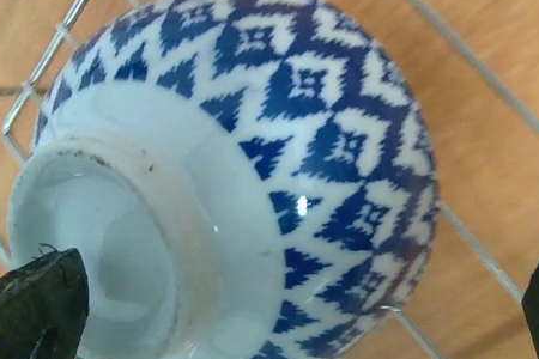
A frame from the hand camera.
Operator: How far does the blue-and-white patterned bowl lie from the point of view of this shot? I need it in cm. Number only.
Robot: 8.9
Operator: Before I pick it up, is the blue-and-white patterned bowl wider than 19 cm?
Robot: nope
